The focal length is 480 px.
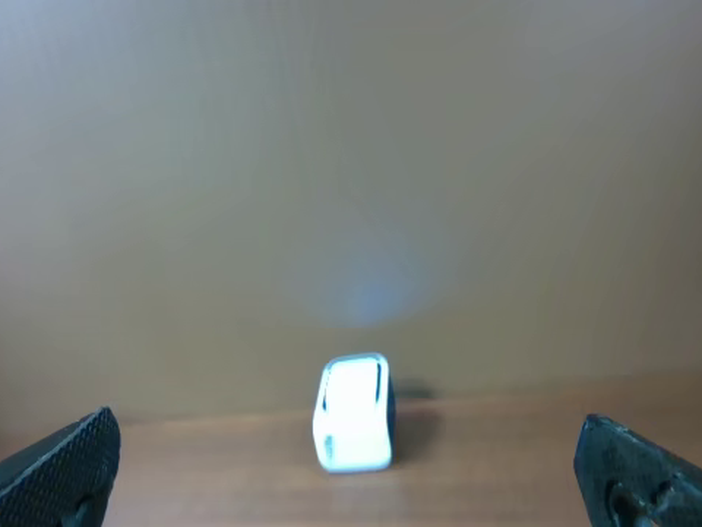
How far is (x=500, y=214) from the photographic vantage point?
59.1 centimetres

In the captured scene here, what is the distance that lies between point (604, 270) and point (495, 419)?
0.228m

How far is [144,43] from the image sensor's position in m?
0.633

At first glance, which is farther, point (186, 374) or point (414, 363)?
point (186, 374)

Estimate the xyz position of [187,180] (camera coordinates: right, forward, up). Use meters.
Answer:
(-0.232, 0.673, 0.118)

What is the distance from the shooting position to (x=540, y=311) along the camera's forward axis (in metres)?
0.614

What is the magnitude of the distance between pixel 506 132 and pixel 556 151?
0.062 metres

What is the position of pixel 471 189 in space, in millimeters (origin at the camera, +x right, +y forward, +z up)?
(150, 591, 92)

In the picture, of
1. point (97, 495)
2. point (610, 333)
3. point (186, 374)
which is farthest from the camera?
point (186, 374)

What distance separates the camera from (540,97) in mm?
544

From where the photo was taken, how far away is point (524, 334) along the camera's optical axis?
2.055ft

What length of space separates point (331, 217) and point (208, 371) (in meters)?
0.330

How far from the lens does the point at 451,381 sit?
669 millimetres

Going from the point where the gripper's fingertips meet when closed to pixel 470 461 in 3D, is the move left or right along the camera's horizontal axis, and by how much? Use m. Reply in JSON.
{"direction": "right", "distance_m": 0.132}

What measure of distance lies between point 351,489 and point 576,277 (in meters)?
0.372

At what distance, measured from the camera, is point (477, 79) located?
55.3cm

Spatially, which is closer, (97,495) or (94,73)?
(97,495)

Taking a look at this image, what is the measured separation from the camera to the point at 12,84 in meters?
0.695

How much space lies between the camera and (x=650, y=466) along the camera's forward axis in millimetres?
73

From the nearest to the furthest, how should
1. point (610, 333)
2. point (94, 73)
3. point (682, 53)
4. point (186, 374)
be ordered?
point (682, 53) < point (610, 333) < point (94, 73) < point (186, 374)

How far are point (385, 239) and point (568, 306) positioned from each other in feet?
0.815

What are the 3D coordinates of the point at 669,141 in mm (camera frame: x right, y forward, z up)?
(357, 529, 137)

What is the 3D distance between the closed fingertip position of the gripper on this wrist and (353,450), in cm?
48.6

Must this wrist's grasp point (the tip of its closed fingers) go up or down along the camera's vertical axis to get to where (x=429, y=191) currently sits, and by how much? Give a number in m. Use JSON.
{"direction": "up", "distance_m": 0.126}

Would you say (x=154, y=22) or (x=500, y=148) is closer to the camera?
(x=500, y=148)

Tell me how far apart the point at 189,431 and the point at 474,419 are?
44.4 centimetres

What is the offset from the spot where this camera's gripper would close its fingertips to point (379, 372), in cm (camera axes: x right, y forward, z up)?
(3.7, 50.9, -10.4)
